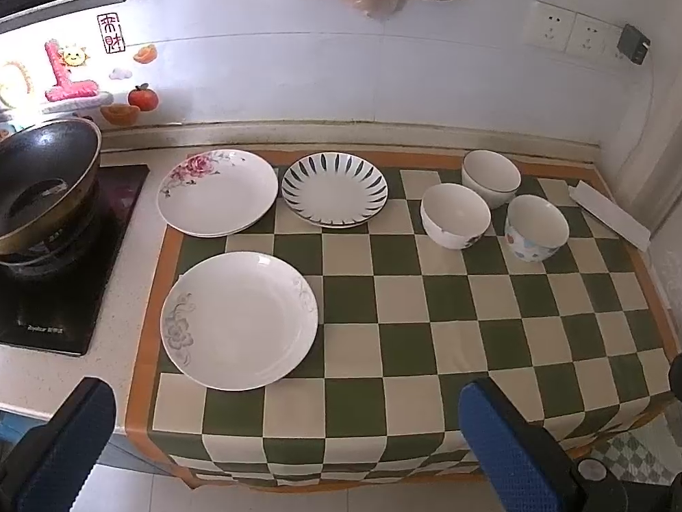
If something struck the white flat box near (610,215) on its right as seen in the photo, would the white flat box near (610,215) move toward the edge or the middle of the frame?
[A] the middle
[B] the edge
A

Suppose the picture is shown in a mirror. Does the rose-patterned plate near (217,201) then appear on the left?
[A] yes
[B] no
B

